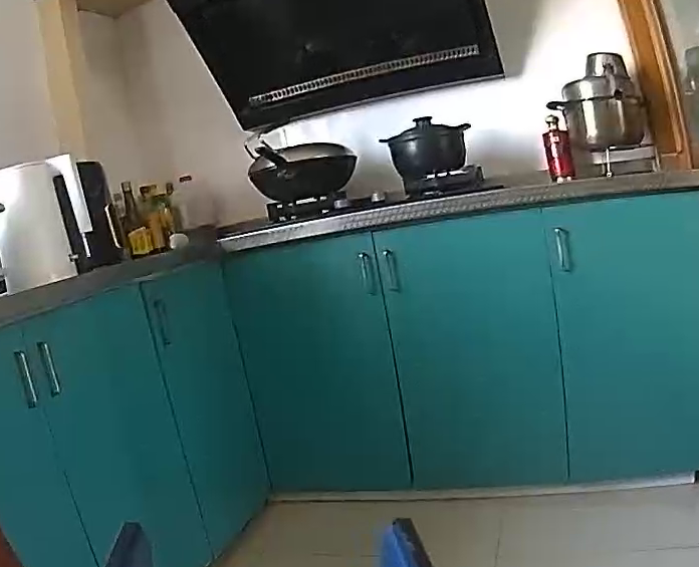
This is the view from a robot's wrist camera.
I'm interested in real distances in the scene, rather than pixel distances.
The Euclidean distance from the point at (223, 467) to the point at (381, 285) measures 0.59 m.
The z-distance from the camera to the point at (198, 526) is 1.32 m.
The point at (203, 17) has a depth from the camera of 1.72 m.
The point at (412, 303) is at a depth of 1.49 m.
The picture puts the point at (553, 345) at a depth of 1.41 m.
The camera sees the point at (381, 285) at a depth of 1.51 m.
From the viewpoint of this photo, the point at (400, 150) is 1.68 m away.
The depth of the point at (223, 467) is 1.46 m.
